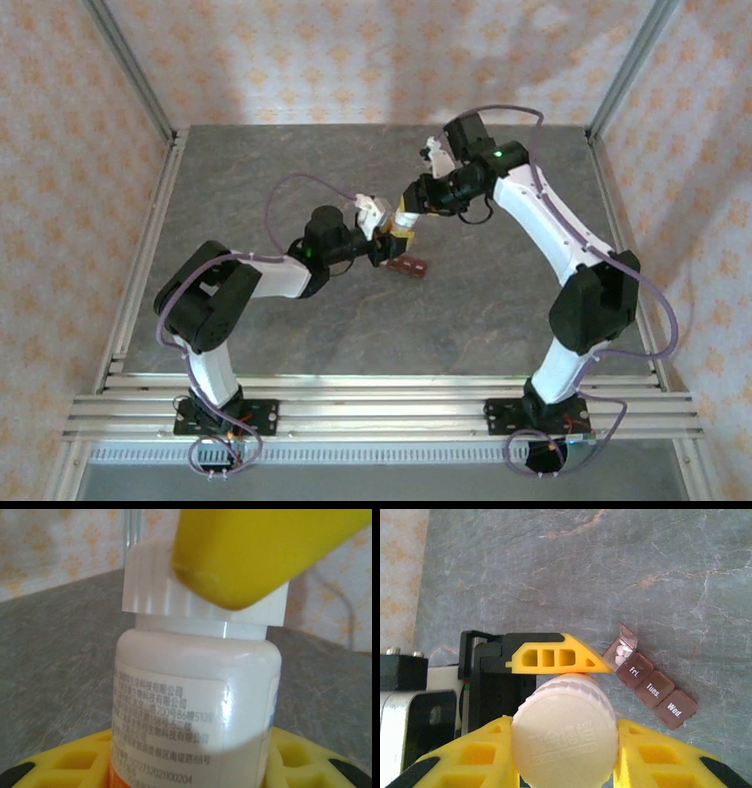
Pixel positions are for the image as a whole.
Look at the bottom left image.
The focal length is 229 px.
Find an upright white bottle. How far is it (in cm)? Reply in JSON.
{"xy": [197, 706], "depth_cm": 4.8}
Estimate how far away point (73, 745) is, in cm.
7.0
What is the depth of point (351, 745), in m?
0.291
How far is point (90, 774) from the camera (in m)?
0.057
